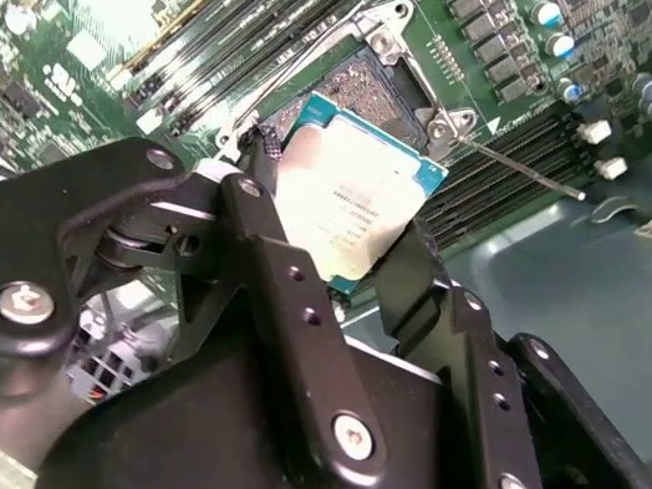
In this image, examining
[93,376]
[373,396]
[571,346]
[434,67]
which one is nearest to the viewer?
[373,396]

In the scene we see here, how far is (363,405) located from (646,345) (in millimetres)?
147

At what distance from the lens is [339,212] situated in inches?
5.88

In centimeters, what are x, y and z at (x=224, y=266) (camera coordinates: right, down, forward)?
(-2.1, 0.5, 9.9)

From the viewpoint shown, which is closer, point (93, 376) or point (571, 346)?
point (571, 346)

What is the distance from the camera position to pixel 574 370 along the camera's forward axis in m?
0.182

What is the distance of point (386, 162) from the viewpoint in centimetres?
14.3

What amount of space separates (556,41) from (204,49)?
143 mm

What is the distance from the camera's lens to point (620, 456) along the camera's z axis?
0.096 m

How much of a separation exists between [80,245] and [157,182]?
22 mm

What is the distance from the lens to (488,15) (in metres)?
0.194

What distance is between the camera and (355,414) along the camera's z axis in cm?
6.8

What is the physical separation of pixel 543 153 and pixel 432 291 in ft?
0.431

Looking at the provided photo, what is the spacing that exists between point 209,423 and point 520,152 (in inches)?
8.11

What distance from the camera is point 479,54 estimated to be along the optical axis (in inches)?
8.01

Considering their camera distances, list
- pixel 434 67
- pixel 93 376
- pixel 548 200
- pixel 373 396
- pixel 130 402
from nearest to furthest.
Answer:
pixel 130 402 < pixel 373 396 < pixel 434 67 < pixel 548 200 < pixel 93 376

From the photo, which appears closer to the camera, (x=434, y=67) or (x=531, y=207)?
(x=434, y=67)

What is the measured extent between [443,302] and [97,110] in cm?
18.1

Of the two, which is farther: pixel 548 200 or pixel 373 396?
pixel 548 200

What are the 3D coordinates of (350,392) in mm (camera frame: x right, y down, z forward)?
(3, 21, 71)

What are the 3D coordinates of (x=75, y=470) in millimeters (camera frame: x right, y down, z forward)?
(-28, 25, 53)

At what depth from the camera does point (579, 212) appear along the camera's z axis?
0.239m

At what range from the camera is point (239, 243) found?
96 millimetres
